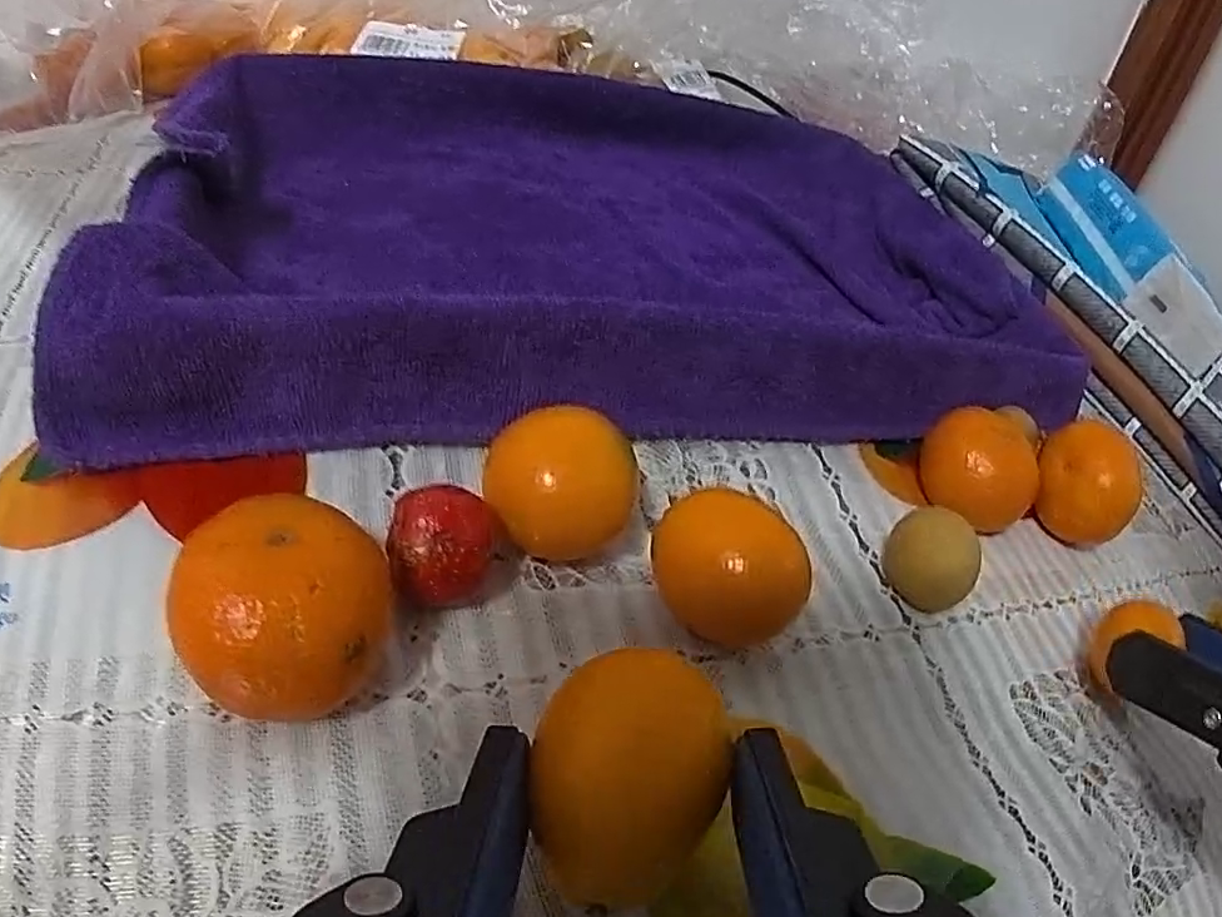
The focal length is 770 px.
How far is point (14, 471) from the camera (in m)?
0.141
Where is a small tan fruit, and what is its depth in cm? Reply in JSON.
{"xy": [932, 556], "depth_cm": 18.6}
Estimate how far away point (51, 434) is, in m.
0.137
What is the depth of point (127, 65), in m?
0.232
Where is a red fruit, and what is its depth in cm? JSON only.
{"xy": [443, 544], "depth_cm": 14.5}
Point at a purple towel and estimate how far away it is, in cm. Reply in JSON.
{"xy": [518, 274], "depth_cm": 23.6}
